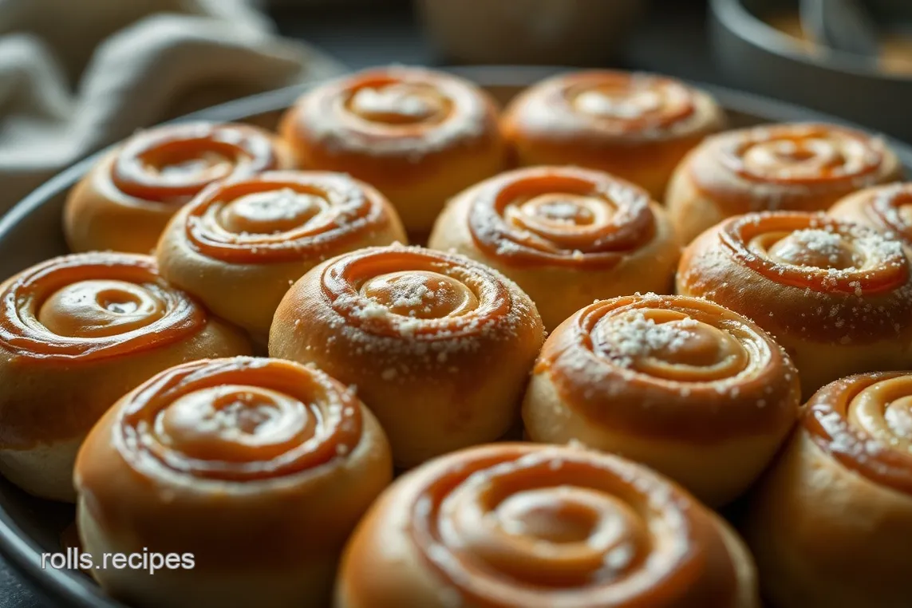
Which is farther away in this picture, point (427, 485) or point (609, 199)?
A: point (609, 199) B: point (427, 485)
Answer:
A
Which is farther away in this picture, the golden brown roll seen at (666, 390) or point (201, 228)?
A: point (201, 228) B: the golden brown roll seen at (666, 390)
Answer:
A
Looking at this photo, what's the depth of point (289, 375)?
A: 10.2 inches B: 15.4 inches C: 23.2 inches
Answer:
B
